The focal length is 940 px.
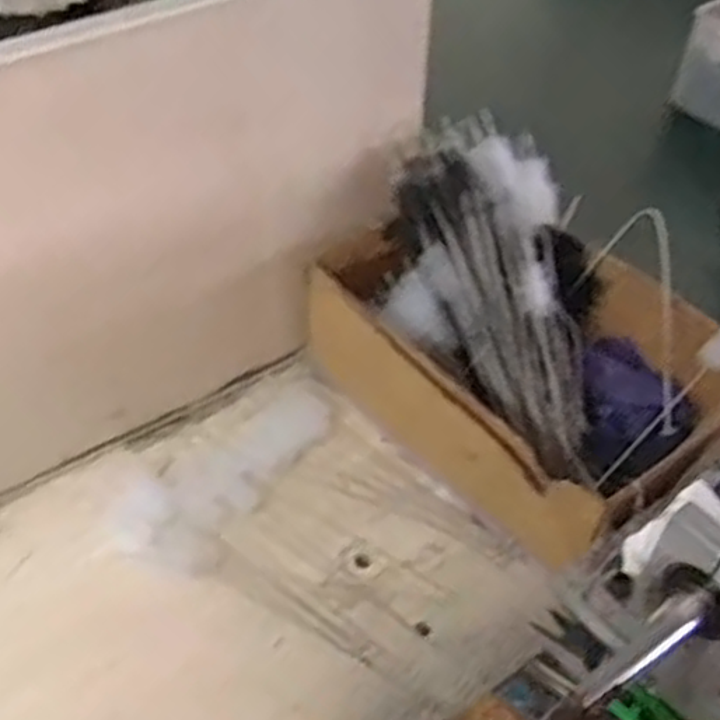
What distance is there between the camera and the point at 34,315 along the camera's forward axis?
599 millimetres

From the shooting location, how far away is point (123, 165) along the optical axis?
58.0 cm

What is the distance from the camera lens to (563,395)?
0.646 meters

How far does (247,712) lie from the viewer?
1.702 feet

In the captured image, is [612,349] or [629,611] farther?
[612,349]

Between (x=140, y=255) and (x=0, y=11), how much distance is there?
2377 millimetres

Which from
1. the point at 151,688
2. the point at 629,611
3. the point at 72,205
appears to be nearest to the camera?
the point at 629,611

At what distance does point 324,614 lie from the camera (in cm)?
57.2

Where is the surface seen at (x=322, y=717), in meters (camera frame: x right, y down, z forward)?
(-0.021, 0.206, 0.521)

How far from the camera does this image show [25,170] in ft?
1.793

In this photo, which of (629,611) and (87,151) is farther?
(87,151)

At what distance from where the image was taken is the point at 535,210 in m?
0.699

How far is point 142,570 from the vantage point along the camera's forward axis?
577mm

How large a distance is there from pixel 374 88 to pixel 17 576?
0.393m

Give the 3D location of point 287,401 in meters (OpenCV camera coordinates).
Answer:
(-0.053, 0.032, 0.693)

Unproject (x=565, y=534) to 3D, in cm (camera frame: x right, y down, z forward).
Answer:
(12.6, 10.7, 56.3)

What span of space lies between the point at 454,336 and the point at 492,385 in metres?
0.055

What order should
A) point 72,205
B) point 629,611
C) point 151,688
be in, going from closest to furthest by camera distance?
point 629,611 < point 151,688 < point 72,205

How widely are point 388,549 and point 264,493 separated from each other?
94 mm

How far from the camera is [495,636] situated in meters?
0.565

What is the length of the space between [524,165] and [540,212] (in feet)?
0.114

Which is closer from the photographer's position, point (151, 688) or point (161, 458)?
point (151, 688)

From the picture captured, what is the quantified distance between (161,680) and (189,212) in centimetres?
29.5
